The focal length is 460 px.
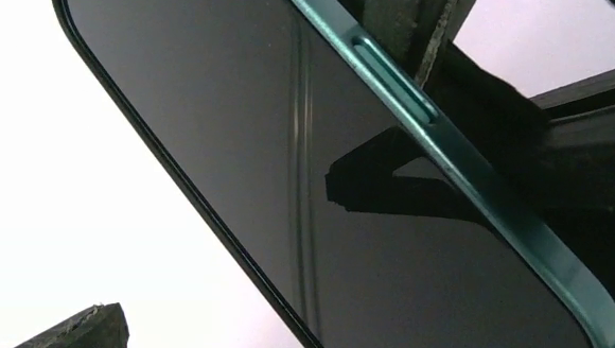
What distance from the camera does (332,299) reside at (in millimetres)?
100

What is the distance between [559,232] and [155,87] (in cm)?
9.5

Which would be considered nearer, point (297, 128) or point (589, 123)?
point (589, 123)

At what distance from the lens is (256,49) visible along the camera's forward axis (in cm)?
8.2

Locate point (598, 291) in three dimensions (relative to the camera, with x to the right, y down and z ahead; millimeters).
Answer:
(39, 16, 60)

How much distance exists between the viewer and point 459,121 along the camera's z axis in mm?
74

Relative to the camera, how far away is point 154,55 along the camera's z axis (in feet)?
0.360

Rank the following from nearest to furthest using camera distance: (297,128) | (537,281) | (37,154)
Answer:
1. (537,281)
2. (297,128)
3. (37,154)

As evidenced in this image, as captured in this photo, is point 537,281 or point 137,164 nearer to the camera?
point 537,281

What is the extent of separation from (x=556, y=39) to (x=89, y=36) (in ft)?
1.647

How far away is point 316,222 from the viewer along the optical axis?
0.303ft

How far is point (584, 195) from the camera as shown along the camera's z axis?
59mm

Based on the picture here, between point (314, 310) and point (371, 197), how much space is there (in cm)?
4.2

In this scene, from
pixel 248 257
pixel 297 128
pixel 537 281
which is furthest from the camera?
pixel 248 257

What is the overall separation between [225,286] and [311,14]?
1.326ft

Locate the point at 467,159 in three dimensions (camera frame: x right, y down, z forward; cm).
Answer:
(2.3, -0.2, 6.4)

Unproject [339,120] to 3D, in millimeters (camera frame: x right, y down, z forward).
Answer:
(5, -9, 74)

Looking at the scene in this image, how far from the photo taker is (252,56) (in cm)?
8.3

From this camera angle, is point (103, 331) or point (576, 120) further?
point (103, 331)

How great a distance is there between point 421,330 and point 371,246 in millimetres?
18

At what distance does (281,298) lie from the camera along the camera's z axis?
116mm

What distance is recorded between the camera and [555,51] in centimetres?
49.1
